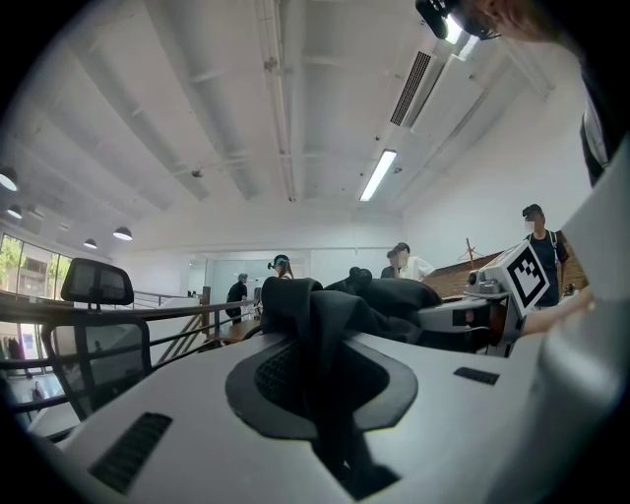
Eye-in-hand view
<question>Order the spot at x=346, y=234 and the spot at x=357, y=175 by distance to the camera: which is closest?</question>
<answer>The spot at x=357, y=175</answer>
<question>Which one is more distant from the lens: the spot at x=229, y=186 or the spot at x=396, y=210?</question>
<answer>The spot at x=396, y=210</answer>
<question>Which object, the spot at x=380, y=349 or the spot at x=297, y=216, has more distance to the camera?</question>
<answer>The spot at x=297, y=216</answer>
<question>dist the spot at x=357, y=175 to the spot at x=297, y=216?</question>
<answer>5.5 ft</answer>
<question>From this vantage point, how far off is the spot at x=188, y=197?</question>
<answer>10.4 ft</answer>
